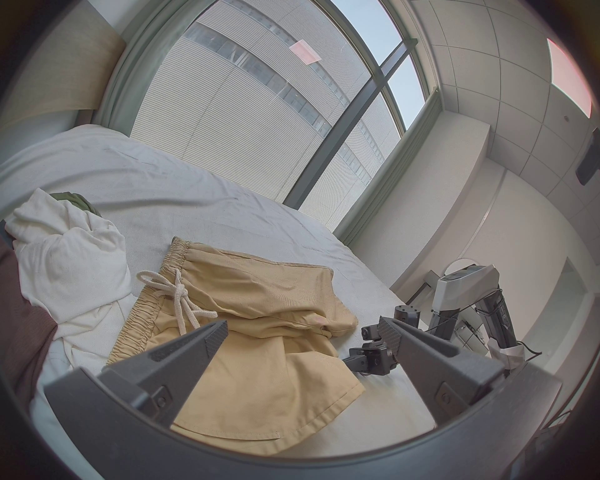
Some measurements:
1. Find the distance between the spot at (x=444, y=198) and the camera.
It's about 148.0 centimetres away.
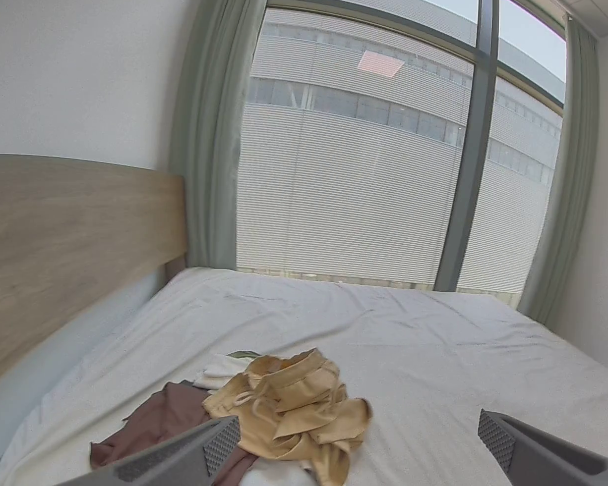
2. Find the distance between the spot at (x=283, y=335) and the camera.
It's about 76.8 centimetres away.
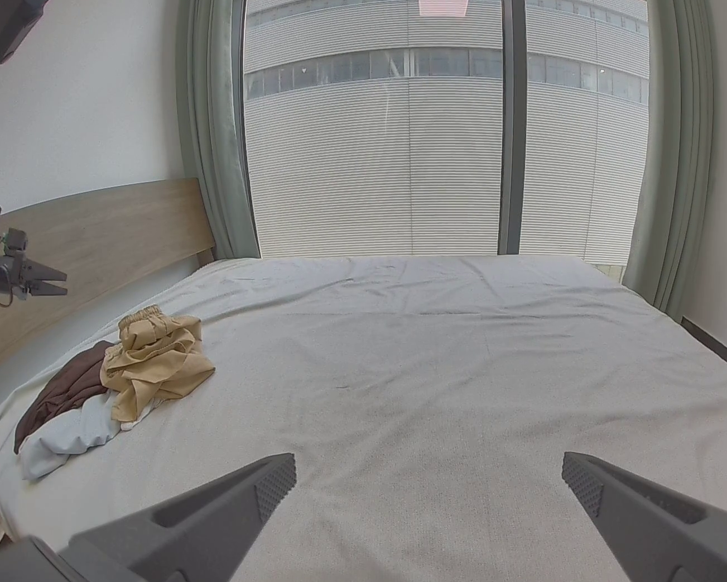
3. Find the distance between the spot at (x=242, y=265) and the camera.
It's about 145.9 centimetres away.
